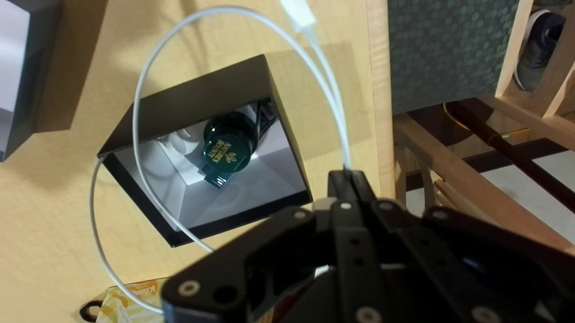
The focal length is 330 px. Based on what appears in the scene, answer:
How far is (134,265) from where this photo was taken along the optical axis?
19.46 inches

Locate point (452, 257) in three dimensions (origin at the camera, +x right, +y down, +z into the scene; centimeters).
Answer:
(4.5, 2.7, 9.2)

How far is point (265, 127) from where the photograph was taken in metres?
0.38

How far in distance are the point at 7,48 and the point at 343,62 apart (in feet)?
1.07

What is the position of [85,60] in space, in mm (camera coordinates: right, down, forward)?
(-202, -101, 326)

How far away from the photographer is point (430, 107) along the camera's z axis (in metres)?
1.27

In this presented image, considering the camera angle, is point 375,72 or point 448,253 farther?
point 375,72

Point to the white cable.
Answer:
(335,110)

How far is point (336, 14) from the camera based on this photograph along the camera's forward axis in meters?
0.33

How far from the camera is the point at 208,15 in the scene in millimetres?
317

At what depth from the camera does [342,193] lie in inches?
5.68

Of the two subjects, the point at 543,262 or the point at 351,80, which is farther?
the point at 351,80

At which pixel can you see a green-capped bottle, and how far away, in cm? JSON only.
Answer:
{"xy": [229, 153], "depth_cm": 27.4}

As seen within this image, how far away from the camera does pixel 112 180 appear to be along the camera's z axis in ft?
1.34

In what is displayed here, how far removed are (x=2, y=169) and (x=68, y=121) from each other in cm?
10.8

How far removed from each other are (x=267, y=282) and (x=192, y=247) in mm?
414

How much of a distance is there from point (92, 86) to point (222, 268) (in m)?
0.33

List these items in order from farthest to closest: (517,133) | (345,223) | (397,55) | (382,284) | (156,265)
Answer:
1. (517,133)
2. (397,55)
3. (156,265)
4. (345,223)
5. (382,284)

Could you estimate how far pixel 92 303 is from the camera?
1.725ft
